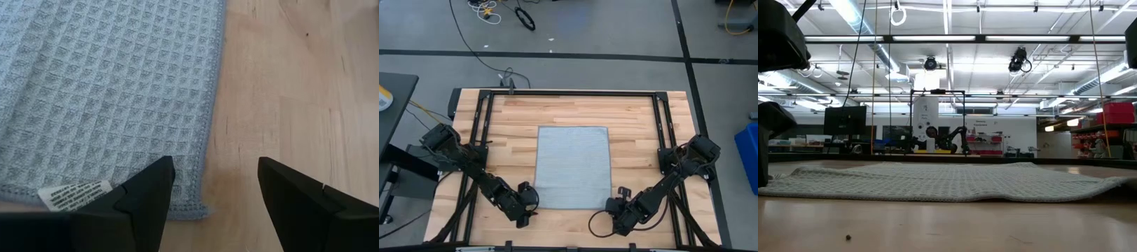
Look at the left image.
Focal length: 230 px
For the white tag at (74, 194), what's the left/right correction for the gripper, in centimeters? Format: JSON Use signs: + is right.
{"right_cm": -6.3}
